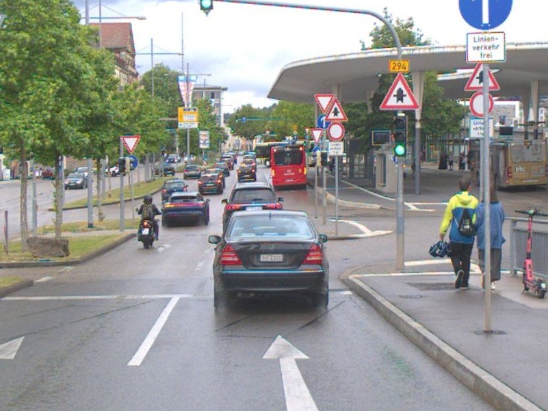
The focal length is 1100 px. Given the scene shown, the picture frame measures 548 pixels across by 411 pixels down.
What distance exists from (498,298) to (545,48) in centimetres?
4327

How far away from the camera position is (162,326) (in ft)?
46.1

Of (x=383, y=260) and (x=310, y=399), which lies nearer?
(x=310, y=399)

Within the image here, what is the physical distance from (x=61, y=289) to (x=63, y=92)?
1083cm

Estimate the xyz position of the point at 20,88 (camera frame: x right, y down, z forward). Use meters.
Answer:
(-6.75, -2.97, 29.30)

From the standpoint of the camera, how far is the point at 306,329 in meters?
13.8

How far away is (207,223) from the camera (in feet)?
153

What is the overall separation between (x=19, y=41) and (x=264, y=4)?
850cm

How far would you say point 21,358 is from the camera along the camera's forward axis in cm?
1128

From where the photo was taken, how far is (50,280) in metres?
22.9

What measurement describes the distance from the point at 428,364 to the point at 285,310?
17.1 feet

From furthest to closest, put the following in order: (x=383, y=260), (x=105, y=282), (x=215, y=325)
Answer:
(x=383, y=260), (x=105, y=282), (x=215, y=325)

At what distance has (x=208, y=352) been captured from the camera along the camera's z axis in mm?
11602

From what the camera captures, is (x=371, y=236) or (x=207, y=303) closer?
(x=207, y=303)

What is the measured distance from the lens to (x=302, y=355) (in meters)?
11.4

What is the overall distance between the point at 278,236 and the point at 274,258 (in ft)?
1.64

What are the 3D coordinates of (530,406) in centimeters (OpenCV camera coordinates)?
(182, 136, 787)

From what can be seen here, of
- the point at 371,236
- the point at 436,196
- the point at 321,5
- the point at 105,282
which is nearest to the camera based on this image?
the point at 105,282

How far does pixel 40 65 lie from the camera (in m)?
31.1

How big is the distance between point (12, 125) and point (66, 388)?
1947cm

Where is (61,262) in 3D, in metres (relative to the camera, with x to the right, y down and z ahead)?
(-5.23, 1.33, 27.15)

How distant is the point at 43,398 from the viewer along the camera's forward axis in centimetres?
882

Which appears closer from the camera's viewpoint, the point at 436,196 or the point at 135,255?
the point at 135,255
